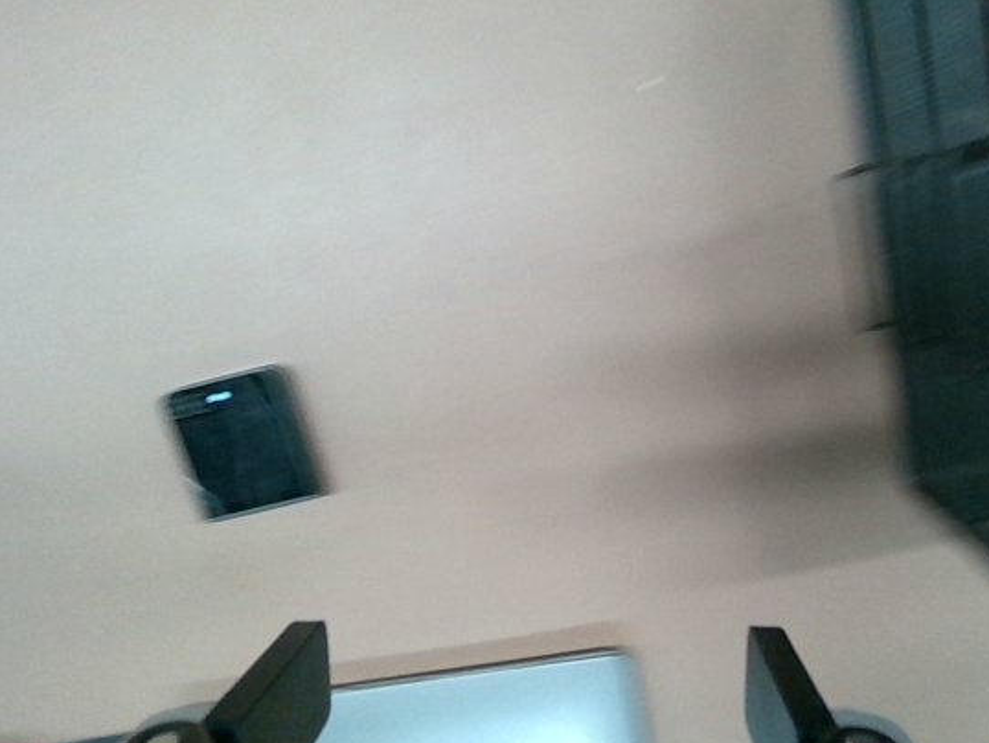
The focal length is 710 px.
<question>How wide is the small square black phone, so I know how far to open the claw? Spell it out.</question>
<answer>Eight centimetres.</answer>
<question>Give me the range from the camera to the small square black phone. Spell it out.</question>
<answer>Forty-three centimetres.</answer>
